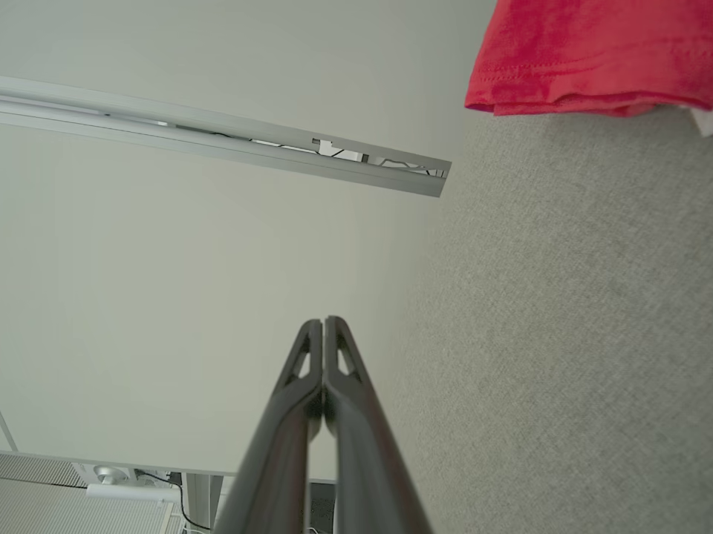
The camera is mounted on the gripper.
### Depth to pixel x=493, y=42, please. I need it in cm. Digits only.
18.9

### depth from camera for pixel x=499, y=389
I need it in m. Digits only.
0.241

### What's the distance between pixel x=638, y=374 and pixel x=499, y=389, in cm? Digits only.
9.7

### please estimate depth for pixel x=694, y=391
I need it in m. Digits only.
0.133

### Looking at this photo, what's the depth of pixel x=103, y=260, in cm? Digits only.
62.7

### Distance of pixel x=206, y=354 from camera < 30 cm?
no

